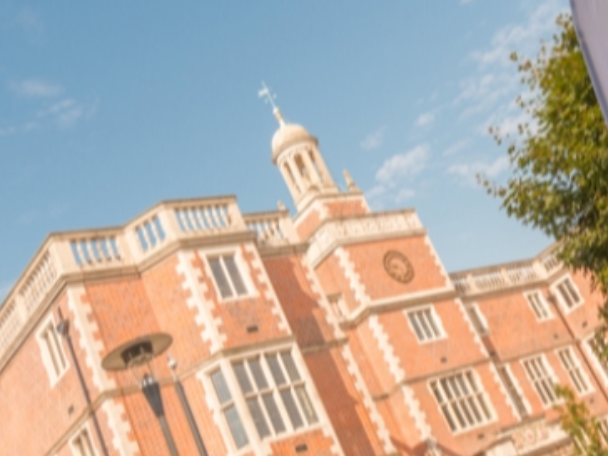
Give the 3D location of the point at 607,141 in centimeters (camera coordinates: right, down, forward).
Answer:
(515, -147, 1379)

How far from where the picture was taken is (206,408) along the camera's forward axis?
68.8 ft

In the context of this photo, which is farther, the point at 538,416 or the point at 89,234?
the point at 538,416

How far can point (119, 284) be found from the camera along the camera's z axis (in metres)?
22.5

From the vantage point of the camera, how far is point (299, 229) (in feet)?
110

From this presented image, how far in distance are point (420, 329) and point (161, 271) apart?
38.1 ft

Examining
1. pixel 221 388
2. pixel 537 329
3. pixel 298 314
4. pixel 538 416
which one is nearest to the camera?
pixel 221 388

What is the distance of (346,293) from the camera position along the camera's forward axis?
100 ft

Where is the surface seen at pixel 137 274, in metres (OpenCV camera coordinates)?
(-4.44, 1.24, 22.85)

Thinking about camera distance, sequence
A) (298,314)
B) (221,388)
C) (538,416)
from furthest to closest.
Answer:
(538,416) > (298,314) > (221,388)

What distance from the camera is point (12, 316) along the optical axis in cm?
2466

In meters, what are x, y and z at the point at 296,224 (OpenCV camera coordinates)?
(-0.28, -0.14, 33.56)

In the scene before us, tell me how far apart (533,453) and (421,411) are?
4.13 meters

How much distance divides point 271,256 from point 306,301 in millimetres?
1732

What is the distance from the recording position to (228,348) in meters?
21.1

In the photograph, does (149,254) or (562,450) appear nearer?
(149,254)

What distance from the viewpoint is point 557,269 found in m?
38.5

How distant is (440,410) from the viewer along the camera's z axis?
28.7 metres

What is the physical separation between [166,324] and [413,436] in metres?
10.0

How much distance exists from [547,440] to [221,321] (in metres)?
13.9

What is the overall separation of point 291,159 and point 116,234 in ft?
43.2

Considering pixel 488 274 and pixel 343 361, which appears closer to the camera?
pixel 343 361

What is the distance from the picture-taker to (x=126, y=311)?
2225 centimetres
